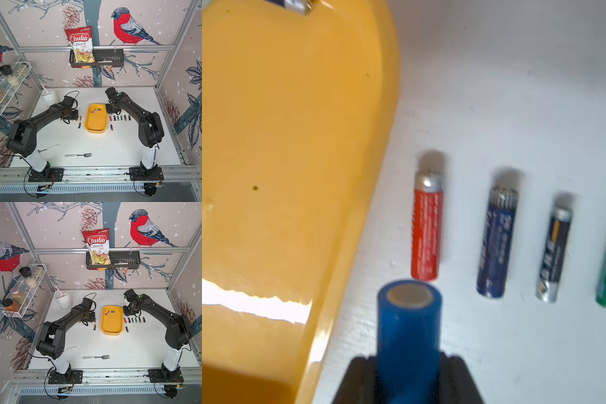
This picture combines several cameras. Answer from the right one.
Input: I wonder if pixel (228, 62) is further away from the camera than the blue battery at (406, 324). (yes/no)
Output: yes
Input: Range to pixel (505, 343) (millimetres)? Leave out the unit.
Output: 214
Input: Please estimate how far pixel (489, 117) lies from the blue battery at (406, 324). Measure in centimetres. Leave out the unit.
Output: 12.4
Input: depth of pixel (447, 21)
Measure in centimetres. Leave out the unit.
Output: 17.8
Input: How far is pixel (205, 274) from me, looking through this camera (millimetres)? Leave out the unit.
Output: 213
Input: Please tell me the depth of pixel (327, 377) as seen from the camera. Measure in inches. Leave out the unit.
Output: 8.9
